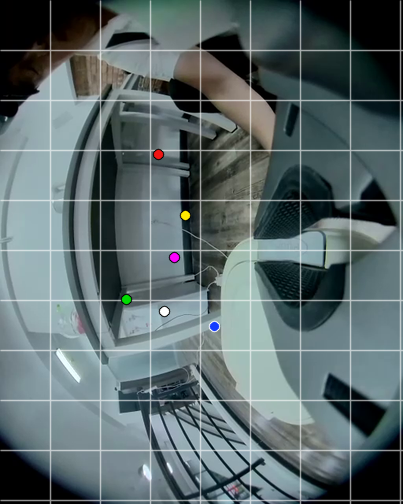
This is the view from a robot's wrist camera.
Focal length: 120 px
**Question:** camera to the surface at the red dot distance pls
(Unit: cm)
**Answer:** Roughly 101.2 cm from the viewpoint.

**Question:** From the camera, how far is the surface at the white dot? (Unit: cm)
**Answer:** It's 83.7 cm away.

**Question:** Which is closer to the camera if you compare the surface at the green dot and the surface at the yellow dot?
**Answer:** The nearer one is the surface at the green dot.

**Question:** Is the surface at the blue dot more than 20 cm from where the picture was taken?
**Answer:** yes

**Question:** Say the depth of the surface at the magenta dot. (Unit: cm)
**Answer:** Close to 118.6 cm.

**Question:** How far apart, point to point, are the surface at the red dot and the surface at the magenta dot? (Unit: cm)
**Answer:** Estimated: 109.0 cm.

